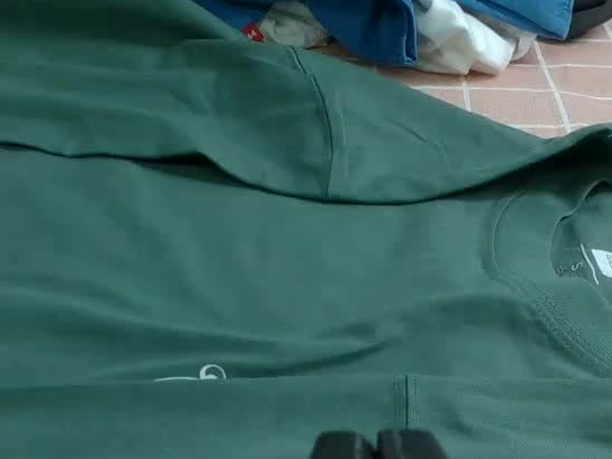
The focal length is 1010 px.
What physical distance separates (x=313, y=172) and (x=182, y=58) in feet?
0.314

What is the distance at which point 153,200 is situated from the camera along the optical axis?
390 millimetres

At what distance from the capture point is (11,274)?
0.352 meters

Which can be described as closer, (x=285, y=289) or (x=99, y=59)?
(x=285, y=289)

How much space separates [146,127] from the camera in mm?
421

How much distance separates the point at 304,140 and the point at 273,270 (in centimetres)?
7.4

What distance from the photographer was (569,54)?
1.733ft

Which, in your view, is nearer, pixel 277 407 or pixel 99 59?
pixel 277 407

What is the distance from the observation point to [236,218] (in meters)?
0.384

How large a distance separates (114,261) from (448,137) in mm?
151

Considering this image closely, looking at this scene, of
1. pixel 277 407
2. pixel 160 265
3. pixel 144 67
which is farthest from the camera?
pixel 144 67

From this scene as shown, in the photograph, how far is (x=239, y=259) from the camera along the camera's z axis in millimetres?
363

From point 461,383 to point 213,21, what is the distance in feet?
0.748

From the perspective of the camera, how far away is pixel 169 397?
297 millimetres

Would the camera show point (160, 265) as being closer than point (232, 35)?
Yes

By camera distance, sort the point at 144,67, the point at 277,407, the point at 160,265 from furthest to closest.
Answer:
the point at 144,67 → the point at 160,265 → the point at 277,407

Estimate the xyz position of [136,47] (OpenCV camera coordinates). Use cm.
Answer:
(-7.6, -8.2, 46.3)

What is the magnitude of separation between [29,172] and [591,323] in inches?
8.71

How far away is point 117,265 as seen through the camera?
1.175ft

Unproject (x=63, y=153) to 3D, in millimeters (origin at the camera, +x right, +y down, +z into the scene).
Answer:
(-98, -31, 414)

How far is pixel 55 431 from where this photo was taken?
0.288 metres

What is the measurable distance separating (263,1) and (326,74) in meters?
0.103

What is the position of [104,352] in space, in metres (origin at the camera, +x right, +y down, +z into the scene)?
(-0.063, 0.039, 0.320)
